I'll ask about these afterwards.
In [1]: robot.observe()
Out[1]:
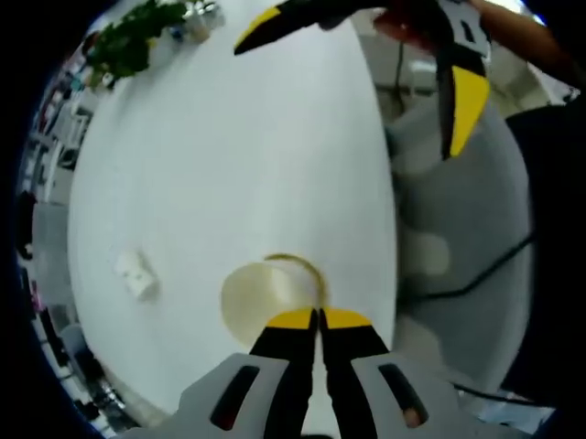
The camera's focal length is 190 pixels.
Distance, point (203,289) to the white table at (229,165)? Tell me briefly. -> It's about 19.1 cm.
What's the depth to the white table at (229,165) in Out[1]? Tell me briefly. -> It's about 26.1 cm away.
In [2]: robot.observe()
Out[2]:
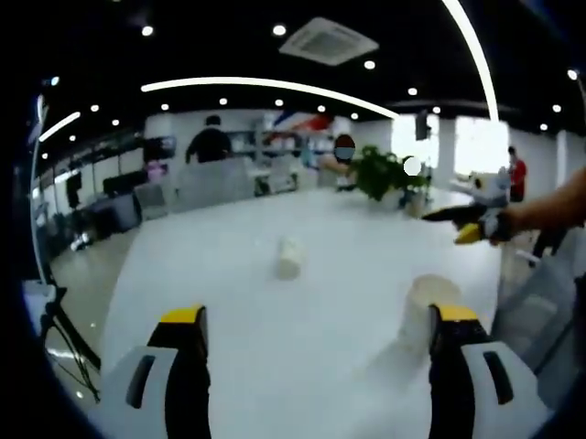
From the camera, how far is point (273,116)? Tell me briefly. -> Somewhere near 500.4 cm.
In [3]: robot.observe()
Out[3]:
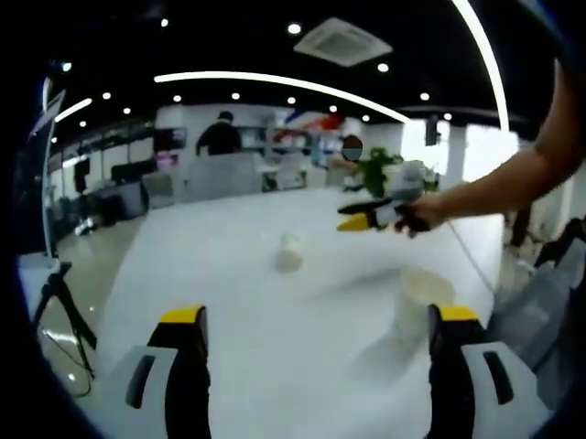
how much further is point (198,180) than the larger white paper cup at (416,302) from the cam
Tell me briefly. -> Looks like 77.3 cm.
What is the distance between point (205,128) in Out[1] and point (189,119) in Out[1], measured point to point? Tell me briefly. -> Roughly 5.9 cm in a straight line.
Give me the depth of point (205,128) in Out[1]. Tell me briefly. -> I'd say 26.9 cm.
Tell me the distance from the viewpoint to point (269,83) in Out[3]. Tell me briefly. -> Roughly 426.6 cm from the viewpoint.
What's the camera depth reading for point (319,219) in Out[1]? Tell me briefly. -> Close to 25.0 cm.
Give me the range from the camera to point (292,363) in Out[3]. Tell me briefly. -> Around 20.5 cm.
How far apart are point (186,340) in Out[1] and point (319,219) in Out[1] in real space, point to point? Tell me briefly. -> They're about 31.4 cm apart.
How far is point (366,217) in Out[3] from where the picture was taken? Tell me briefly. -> Approximately 31.2 cm.
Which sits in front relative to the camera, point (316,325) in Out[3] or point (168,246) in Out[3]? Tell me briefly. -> Looks like point (316,325) in Out[3].
